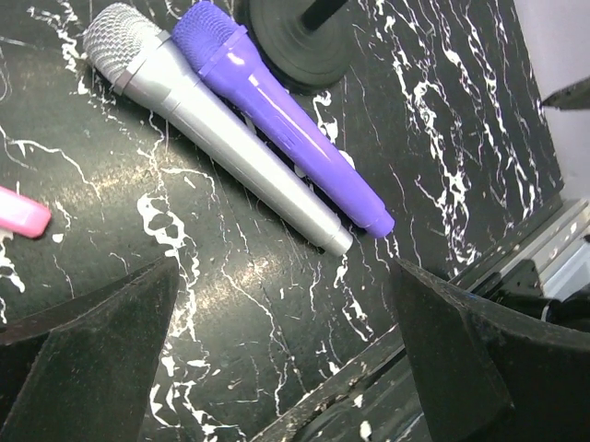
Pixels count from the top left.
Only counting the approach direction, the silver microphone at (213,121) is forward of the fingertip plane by 12.3 centimetres.
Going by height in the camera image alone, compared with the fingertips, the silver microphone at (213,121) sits higher.
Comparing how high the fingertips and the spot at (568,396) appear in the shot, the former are higher.
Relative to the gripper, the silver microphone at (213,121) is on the left.
